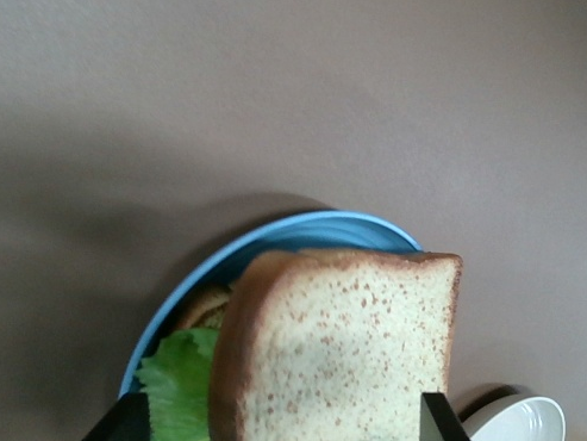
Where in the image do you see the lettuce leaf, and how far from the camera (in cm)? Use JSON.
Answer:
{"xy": [179, 407], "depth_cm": 20.6}

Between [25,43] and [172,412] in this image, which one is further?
[172,412]

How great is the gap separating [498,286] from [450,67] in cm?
18.4

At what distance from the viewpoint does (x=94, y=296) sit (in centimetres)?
21.1

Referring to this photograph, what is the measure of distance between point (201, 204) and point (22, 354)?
0.330 feet

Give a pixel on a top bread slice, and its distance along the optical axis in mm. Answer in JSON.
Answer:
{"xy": [336, 371], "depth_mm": 194}

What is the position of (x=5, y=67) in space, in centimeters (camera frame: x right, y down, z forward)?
(-10.5, -5.6, 17.2)

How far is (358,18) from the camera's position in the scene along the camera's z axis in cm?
23.5

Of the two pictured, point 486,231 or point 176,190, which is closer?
point 176,190

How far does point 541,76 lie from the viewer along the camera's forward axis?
315 millimetres

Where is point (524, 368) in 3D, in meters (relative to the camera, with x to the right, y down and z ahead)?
(0.217, 0.140, 0.420)

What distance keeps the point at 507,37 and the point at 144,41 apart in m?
0.225

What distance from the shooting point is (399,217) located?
0.287m

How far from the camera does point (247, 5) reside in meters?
0.207

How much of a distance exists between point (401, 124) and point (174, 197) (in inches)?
5.38

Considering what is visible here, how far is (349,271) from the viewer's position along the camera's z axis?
192mm

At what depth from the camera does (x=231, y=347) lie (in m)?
0.170

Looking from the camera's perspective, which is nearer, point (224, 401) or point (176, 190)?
point (224, 401)

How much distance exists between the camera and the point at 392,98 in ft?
0.850
